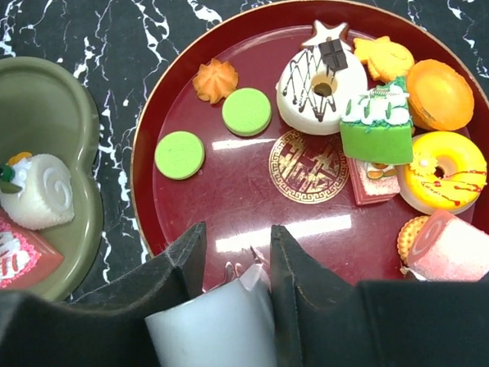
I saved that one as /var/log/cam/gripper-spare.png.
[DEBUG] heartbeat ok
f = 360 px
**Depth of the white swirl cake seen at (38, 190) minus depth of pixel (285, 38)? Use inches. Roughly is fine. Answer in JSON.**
{"estimate_in": -2}

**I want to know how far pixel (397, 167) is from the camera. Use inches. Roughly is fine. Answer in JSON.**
{"estimate_in": 11}

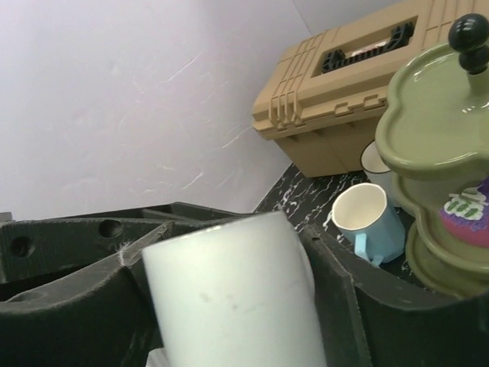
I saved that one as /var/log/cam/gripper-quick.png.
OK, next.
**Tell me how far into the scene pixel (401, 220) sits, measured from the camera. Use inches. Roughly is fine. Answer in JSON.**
{"estimate_in": 21}

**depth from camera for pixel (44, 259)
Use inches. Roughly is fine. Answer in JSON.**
{"estimate_in": 6}

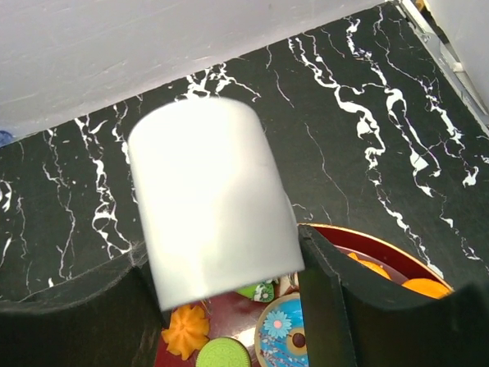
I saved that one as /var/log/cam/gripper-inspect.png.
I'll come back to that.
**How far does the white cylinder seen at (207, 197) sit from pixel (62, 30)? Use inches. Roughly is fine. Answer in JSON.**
{"estimate_in": 13}

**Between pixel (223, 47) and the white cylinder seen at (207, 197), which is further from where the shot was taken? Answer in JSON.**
{"estimate": "pixel (223, 47)"}

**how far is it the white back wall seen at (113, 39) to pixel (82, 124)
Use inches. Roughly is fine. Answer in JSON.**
{"estimate_in": 4}

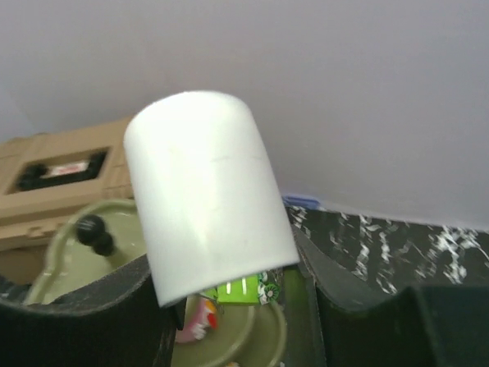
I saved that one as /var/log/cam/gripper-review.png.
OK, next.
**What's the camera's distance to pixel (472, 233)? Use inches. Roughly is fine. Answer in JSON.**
{"estimate_in": 22}

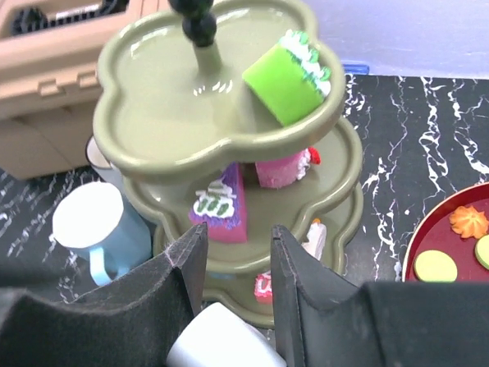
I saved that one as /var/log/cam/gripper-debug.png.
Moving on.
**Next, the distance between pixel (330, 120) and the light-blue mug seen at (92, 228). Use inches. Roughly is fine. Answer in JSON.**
{"estimate_in": 11}

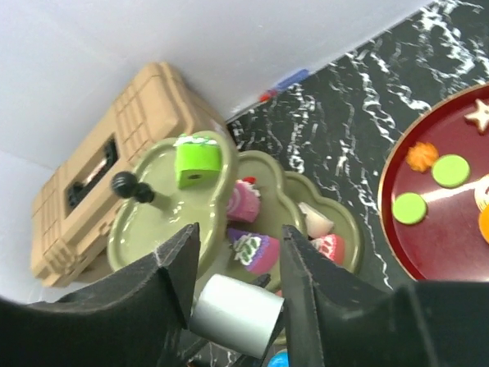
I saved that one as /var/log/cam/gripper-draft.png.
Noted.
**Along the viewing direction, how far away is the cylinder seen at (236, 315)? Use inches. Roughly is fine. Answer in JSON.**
{"estimate_in": 4}

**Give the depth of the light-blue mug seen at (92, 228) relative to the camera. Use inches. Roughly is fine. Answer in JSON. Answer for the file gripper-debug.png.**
{"estimate_in": 15}

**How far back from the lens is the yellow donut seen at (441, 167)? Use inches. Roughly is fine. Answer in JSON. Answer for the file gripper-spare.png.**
{"estimate_in": 11}

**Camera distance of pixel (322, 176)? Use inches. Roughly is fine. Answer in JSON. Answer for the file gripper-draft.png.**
{"estimate_in": 24}

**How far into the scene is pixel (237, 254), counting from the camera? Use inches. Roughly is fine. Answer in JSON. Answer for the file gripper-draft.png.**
{"estimate_in": 17}

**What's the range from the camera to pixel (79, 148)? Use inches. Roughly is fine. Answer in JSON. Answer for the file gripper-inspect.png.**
{"estimate_in": 16}

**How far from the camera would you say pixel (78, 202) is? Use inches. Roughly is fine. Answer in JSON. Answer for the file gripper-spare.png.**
{"estimate_in": 13}

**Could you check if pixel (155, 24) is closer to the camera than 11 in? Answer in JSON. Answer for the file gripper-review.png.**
{"estimate": false}

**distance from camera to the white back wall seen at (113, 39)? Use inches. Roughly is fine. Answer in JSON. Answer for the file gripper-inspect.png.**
{"estimate_in": 15}

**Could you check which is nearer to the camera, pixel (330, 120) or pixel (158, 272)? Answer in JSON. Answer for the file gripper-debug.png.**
{"estimate": "pixel (158, 272)"}

